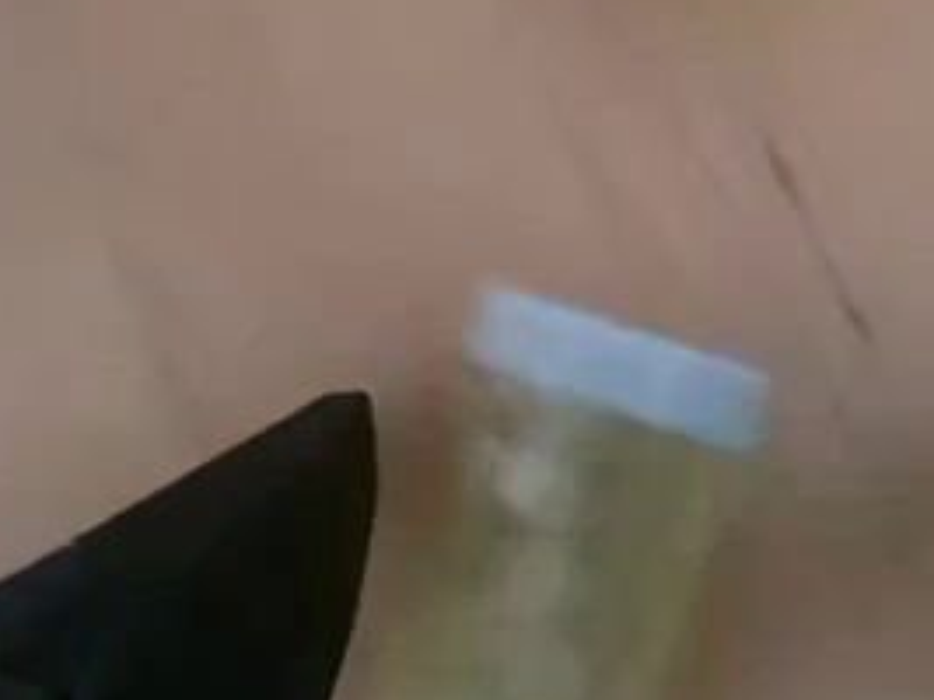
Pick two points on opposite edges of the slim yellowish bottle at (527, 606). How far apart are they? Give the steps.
True size ≈ 2.6 cm
Endpoints: (425, 580), (679, 647)
Size in pixels = sqrt((679 - 425)^2 + (647 - 580)^2) = 263 px
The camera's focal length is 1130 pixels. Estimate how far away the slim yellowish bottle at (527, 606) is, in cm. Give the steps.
Distance = focal length * true size / size in pixels = 1130 * 2.6 / 263 = 11.2 cm
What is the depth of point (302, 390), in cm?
10.9
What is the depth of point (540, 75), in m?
0.115
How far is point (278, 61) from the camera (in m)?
0.113
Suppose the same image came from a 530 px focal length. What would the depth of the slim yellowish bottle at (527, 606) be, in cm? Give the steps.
Distance = focal length * true size / size in pixels = 530 * 2.6 / 263 = 5.2 cm
